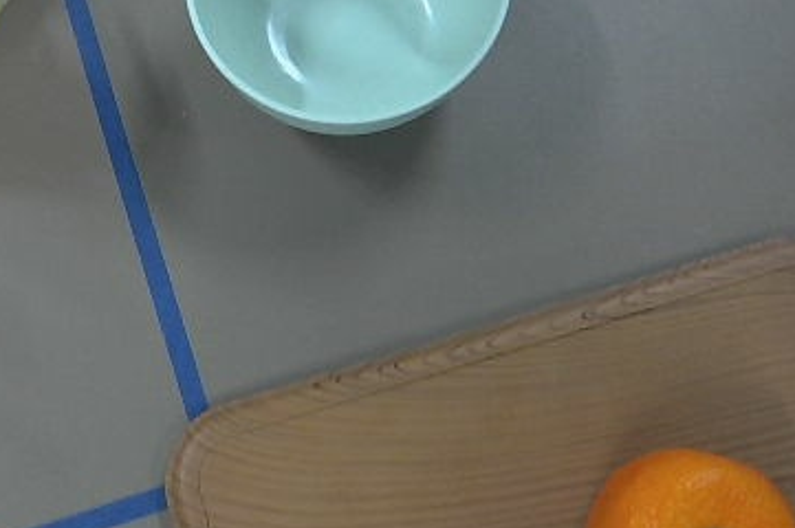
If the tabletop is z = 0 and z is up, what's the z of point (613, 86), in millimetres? 0
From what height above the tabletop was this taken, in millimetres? 435
